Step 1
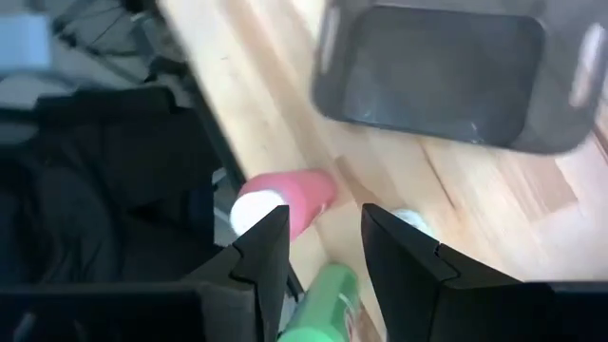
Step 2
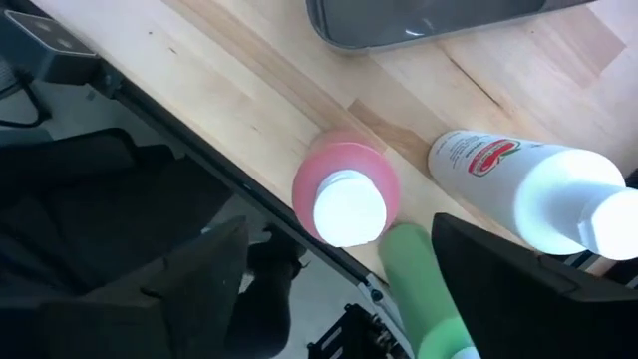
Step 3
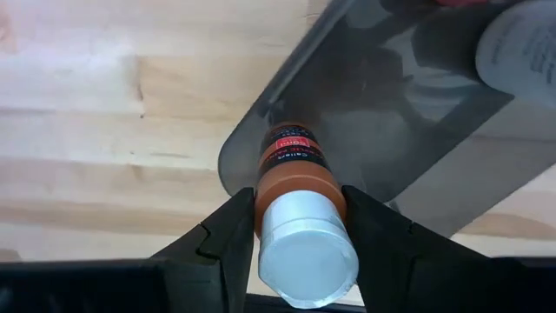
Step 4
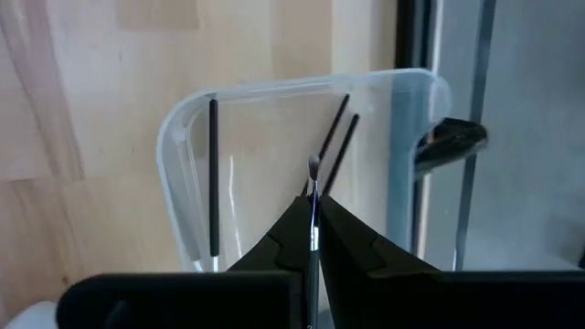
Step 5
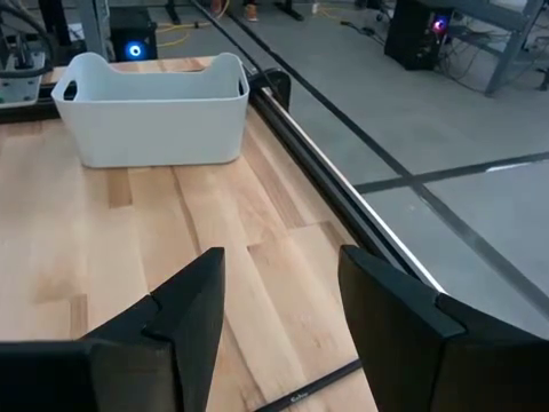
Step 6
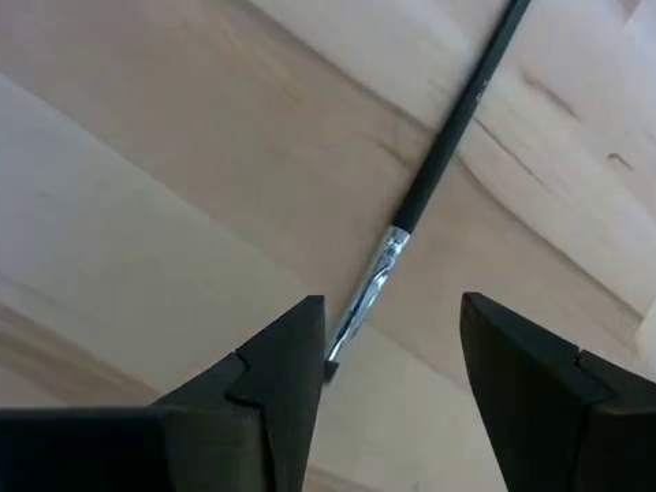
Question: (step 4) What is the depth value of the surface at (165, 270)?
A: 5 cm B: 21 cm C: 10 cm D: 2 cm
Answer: B

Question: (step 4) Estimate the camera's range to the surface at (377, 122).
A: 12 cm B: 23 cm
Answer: B

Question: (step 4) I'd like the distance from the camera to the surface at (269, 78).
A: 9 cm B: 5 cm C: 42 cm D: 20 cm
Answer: D

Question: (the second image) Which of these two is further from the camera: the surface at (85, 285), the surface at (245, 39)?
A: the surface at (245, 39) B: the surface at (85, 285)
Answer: B

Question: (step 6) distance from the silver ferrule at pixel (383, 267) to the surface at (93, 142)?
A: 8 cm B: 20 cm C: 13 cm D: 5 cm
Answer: A

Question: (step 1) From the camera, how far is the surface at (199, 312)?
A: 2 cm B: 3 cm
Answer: B

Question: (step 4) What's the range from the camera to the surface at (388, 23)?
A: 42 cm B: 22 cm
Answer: B

